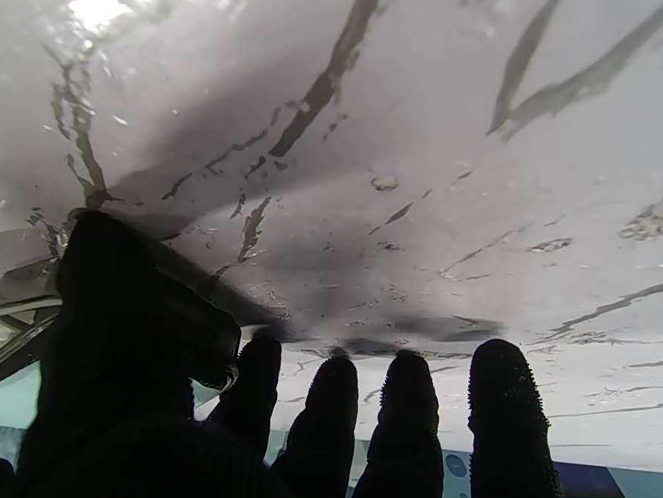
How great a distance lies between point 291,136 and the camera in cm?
7.1

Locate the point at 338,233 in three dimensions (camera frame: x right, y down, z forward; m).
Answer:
(0.001, -0.003, 0.095)

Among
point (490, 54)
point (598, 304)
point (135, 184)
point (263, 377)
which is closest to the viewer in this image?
point (490, 54)

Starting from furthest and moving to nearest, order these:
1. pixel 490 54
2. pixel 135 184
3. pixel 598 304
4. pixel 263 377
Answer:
pixel 263 377 > pixel 598 304 > pixel 135 184 > pixel 490 54

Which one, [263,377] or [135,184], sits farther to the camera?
[263,377]

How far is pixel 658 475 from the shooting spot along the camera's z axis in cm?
50.4

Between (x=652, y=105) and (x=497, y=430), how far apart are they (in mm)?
85

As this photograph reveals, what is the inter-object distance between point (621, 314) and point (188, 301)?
0.119 m

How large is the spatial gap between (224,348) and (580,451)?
304 millimetres

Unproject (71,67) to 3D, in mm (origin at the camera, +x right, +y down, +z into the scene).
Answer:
(-42, -29, 63)

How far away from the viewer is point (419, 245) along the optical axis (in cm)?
9.5

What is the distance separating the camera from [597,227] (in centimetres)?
8.3

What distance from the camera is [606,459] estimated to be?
0.324 m

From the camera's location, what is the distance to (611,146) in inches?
2.59

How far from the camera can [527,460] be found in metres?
0.104

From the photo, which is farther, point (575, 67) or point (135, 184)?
point (135, 184)

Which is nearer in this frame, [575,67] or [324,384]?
[575,67]

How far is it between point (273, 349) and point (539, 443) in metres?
0.089

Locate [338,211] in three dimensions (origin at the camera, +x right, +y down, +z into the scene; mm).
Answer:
(1, -8, 88)

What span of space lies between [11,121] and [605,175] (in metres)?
0.108

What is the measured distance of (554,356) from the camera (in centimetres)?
14.6

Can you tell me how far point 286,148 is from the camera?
7.3cm

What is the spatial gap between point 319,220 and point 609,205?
54mm
